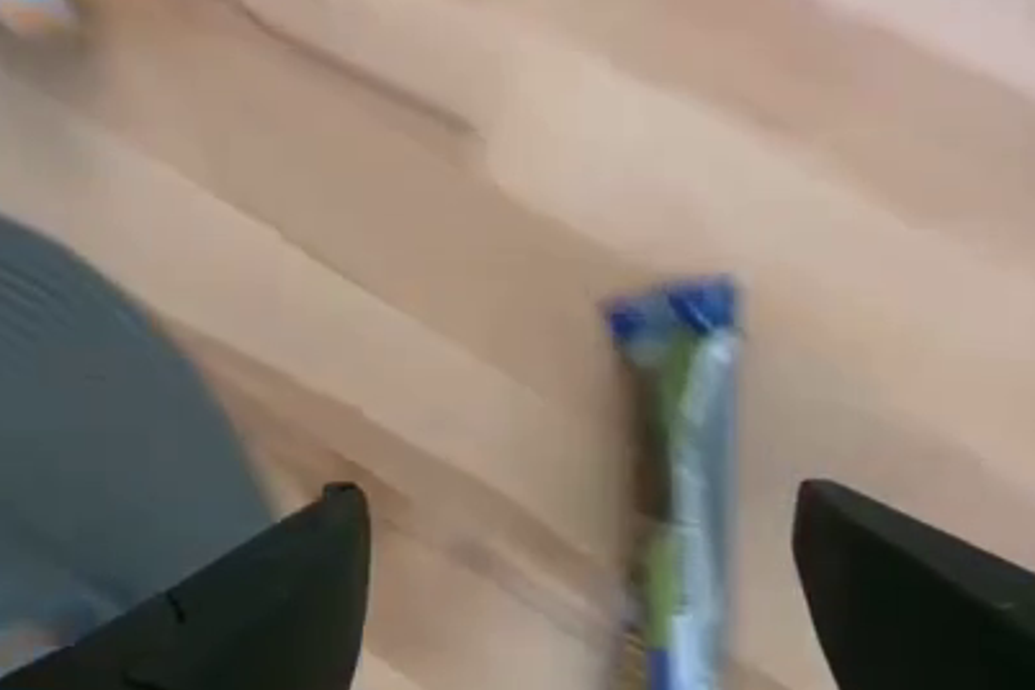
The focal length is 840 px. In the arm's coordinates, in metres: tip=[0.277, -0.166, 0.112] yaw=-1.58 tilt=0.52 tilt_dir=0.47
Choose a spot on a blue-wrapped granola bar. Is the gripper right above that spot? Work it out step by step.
Blue-wrapped granola bar: pixel (665, 557)
Spot straight below the gripper: (667, 498)
Offset right in the picture: about -0.001 m
Offset up in the picture: about -0.014 m
Picture right, in the arm's axes = (cos(yaw), sin(yaw)) = (cos(-1.58), sin(-1.58)) = (-0.009, -1.000)
Picture up, in the arm's axes = (-sin(yaw), cos(yaw)) = (1.000, -0.009)
Move = offset right * picture right + offset up * picture up = -0.001 * (-0.009, -1.000) + (-0.014) * (1.000, -0.009) = (-0.014, 0.001) m
Target = tip + move = (0.277, -0.166) + (-0.014, 0.001) = (0.263, -0.165) m
Length of the move = sqrt((-0.014)^2 + 0.001^2) = 0.014 m
Lined up (within 0.02 m)? 0.014 < 0.02, so yes
